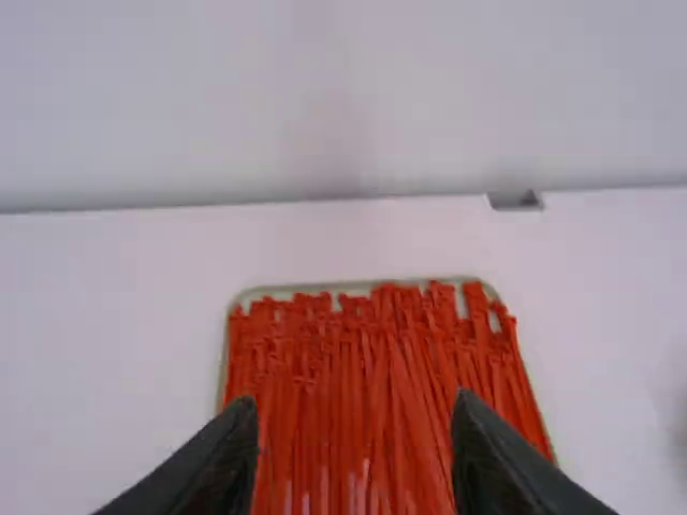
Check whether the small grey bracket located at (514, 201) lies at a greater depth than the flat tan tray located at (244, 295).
Yes
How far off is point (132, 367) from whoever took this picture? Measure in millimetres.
Close to 362 millimetres.
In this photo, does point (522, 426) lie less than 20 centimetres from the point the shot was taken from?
No
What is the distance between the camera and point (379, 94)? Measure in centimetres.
The depth is 43.5 centimetres.
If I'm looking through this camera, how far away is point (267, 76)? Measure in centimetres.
Depth: 41.0 centimetres.
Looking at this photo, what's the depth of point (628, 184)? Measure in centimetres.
The depth is 55.8 centimetres.
